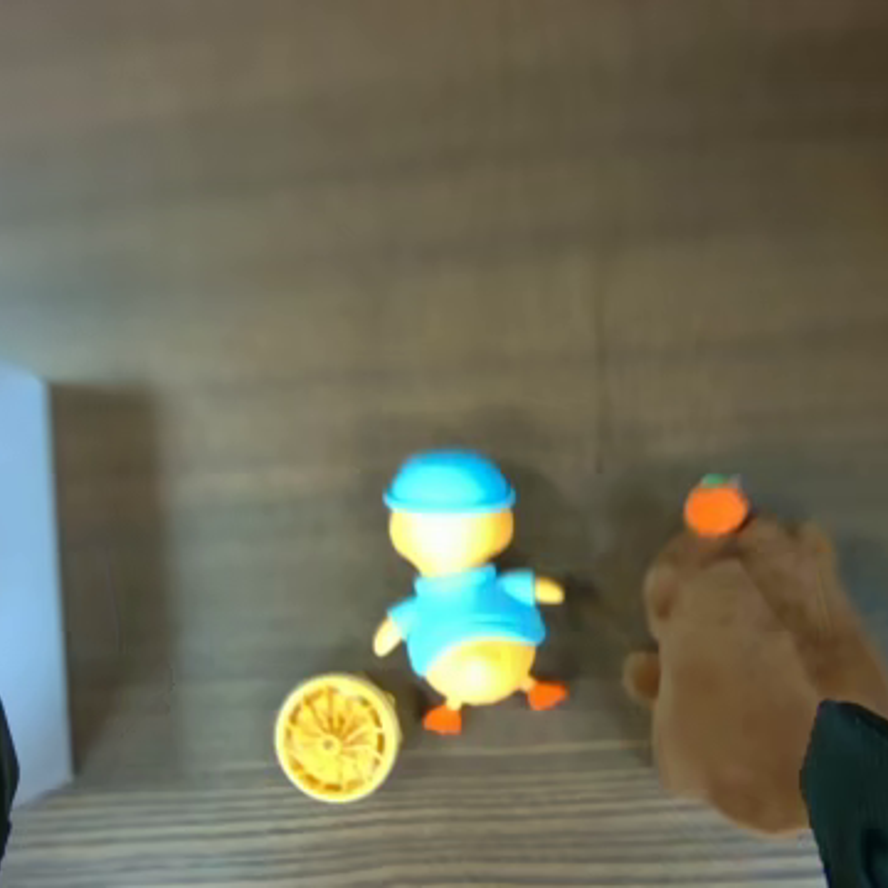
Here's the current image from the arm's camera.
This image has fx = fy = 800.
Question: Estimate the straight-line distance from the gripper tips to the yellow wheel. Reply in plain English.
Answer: The yellow wheel sits 25.1 cm from the gripper's fingertips.

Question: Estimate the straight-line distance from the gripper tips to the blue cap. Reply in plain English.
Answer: The blue cap sits 22.7 cm from the gripper's fingertips.

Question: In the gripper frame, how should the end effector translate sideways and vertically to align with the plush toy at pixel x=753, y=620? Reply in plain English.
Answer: Aligning the claw with the plush toy at pixel x=753, y=620 in the gripper's frame takes 11.5 cm right and 9.8 cm down.

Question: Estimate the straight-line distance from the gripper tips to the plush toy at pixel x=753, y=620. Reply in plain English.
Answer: The plush toy at pixel x=753, y=620 sits 21.4 cm from the gripper's fingertips.

